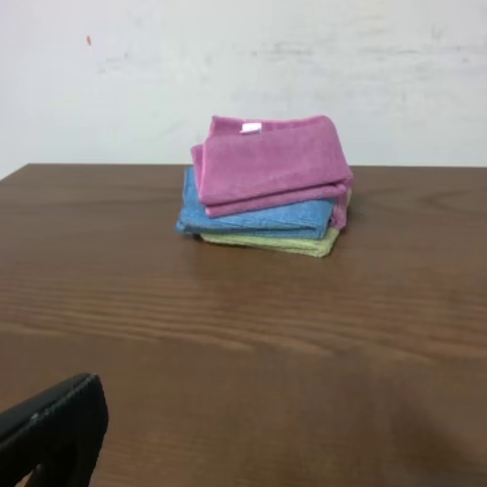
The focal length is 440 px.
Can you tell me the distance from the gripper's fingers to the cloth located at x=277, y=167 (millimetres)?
approx. 338 mm
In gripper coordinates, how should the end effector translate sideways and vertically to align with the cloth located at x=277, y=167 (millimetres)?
left by 24 mm / down by 45 mm
